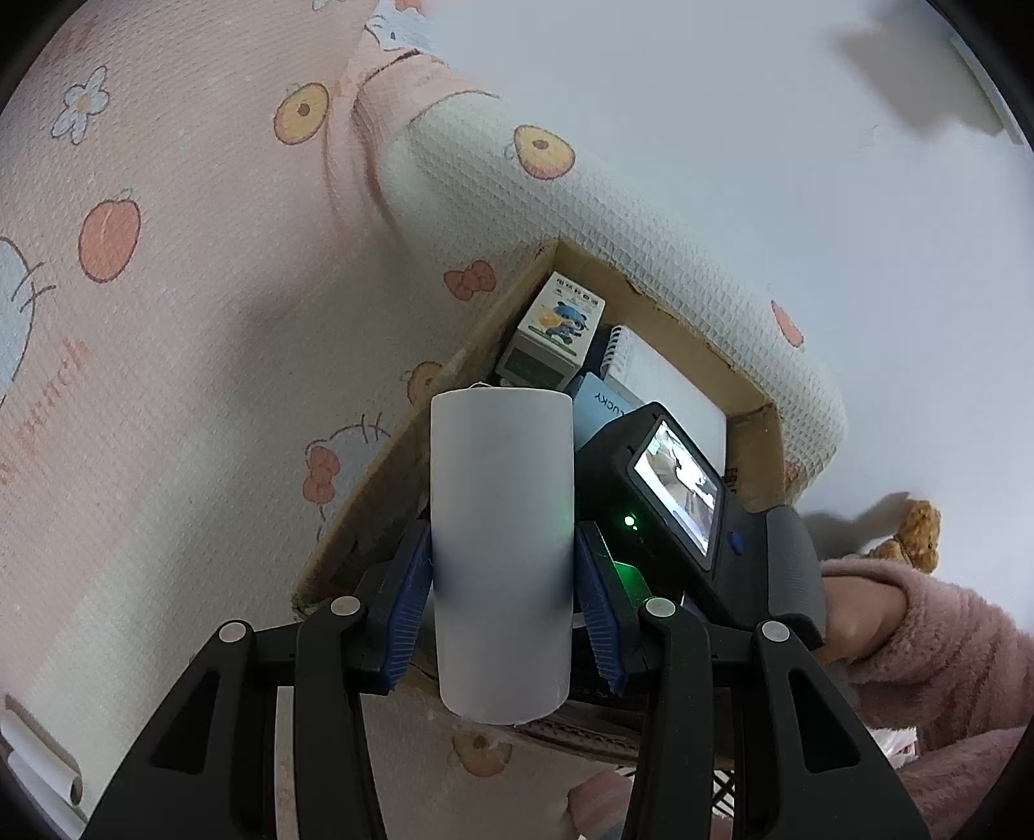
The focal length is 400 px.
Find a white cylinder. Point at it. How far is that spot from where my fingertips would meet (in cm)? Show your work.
Where the fingertips would meet: at (511, 533), depth ≈ 13.1 cm
White cylinder: at (501, 550), depth ≈ 9.7 cm
Forward = object depth − fingertip depth = 9.7 − 13.1 = -3.4 cm
Right of the fingertips ≈ -0.2 cm
Down from the fingertips ≈ -0.5 cm
Total distance = √(forward² + right² + down²) = √((-3.4)² + (-0.2)² + (-0.5)²) = 3.4 cm
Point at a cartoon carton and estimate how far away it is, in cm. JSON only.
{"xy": [558, 329], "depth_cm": 24.6}
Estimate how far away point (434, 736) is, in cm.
23.9
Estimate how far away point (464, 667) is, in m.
0.096
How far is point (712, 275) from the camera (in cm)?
26.4
